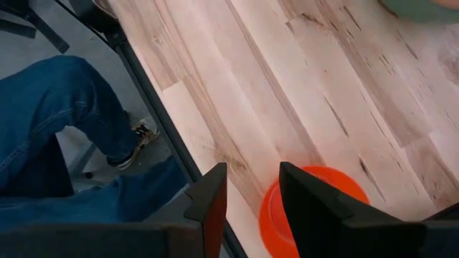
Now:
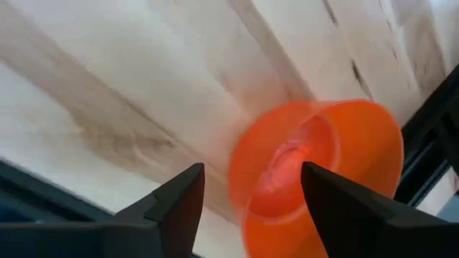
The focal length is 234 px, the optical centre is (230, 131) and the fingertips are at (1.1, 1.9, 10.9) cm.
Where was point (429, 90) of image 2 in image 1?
[443, 203]
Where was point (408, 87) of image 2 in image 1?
[417, 192]
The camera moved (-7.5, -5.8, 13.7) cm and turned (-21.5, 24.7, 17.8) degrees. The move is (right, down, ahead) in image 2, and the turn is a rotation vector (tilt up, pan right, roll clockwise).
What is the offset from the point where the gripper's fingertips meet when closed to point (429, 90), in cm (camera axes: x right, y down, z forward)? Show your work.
In image 1: (443, 203)
Lens distortion: small
With the camera's turn undone = (443, 203) rotated by (21.5, -24.7, -17.8) degrees = (302, 68)
Shift in x = 302 - 429 = -127 px
Pixels from centre = 302 - 230 = 72 px
Depth = (focal length · move right - pixels from centre · move ahead) / shift = (234 · (-7.5) - 72 · 13.7) / (-127) = (-1755 - 986.4) / (-127) = -2741.4 / (-127) = 21.6 cm
Right of the camera ≈ 18.6 cm
Down from the camera ≈ -3.8 cm
Offset = (right, down, depth) - fingertips = (18.6, -3.8, 21.6) - (1.1, 1.9, 10.9) = (17.5, -5.7, 10.7) cm
Is that point where the fingertips would close? no
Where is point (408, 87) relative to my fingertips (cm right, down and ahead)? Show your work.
In image 1: (417, 192)
Lens distortion: small
With the camera's turn undone = (417, 192) rotated by (21.5, -24.7, -17.8) degrees = (285, 65)
Shift in x = 285 - 408 = -123 px
Pixels from centre = 285 - 230 = 55 px
Depth = (focal length · move right - pixels from centre · move ahead) / shift = (234 · (-7.5) - 55 · 13.7) / (-123) = (-1755 - 753.5) / (-123) = -2508.5 / (-123) = 20.4 cm
Right of the camera ≈ 15.8 cm
Down from the camera ≈ -3.8 cm
Offset = (right, down, depth) - fingertips = (15.8, -3.8, 20.4) - (1.1, 1.9, 10.9) = (14.7, -5.7, 9.5) cm
Is that point where the fingertips would close? no
